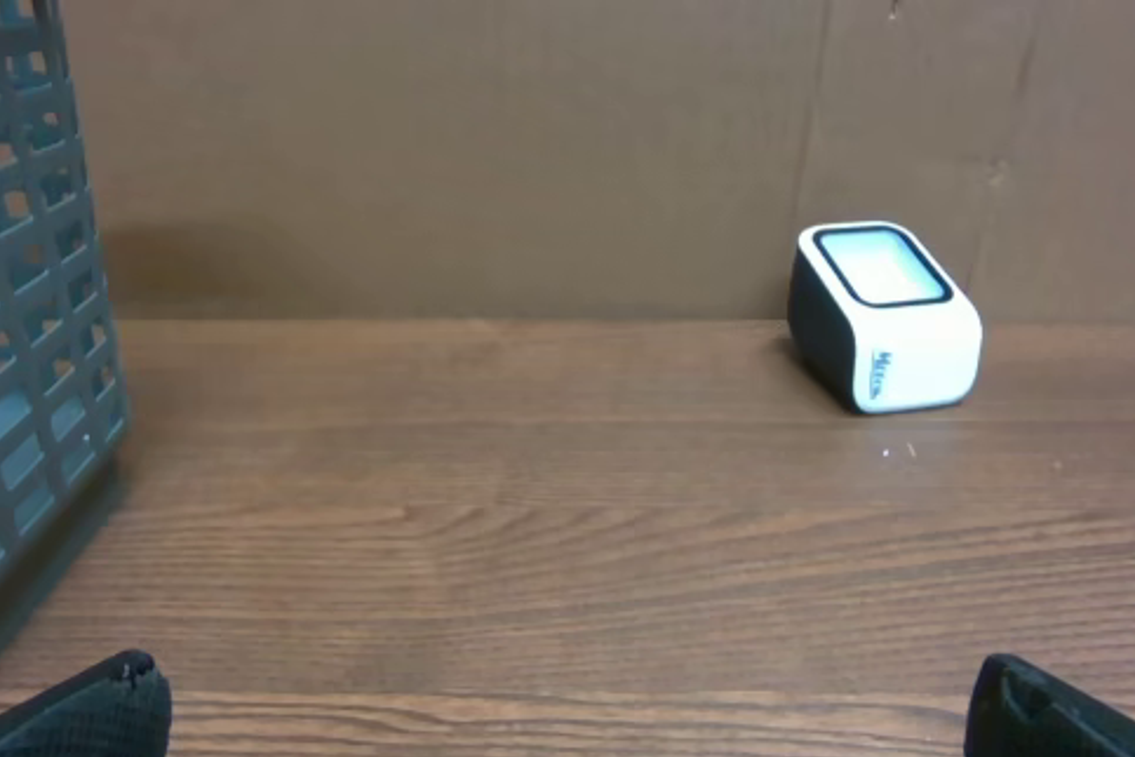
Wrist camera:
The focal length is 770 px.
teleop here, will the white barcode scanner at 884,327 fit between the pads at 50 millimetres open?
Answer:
nope
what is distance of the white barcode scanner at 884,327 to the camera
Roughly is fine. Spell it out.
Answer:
four hundred fifty-nine millimetres
